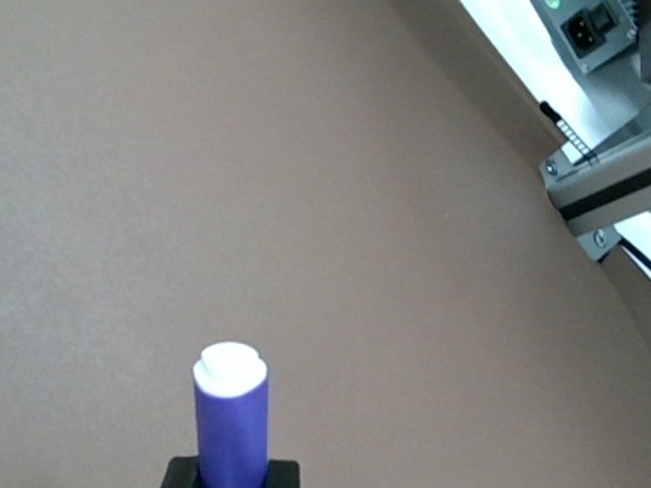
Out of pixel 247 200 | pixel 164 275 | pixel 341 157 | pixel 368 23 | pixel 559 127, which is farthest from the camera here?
pixel 559 127

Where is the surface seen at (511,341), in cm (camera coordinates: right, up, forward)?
(11.4, -6.0, 42.3)

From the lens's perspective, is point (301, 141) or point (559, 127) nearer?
point (301, 141)

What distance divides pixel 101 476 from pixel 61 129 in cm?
17.4

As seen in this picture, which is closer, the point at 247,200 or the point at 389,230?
the point at 247,200

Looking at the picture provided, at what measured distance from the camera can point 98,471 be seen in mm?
305

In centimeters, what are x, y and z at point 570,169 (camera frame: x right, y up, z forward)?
(16.5, 5.1, 47.0)

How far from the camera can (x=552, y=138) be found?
483 millimetres

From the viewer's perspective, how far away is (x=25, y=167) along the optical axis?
326 millimetres

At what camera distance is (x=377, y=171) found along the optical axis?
1.357 ft

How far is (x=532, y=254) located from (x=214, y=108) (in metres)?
0.22

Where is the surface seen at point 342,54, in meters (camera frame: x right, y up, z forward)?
(0.010, 0.119, 0.426)

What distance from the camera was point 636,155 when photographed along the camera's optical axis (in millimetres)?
402

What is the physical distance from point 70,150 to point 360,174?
0.17 m

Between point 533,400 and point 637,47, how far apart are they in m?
0.27

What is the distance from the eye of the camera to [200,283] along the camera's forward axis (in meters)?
0.35

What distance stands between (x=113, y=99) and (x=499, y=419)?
28.6cm

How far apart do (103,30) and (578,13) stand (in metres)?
0.34

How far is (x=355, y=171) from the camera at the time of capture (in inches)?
16.03

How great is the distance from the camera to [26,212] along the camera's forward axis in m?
0.32

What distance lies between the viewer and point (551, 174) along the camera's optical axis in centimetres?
46.8

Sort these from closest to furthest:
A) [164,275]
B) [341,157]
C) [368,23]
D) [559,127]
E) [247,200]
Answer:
1. [164,275]
2. [247,200]
3. [341,157]
4. [368,23]
5. [559,127]

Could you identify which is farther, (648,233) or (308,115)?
(648,233)
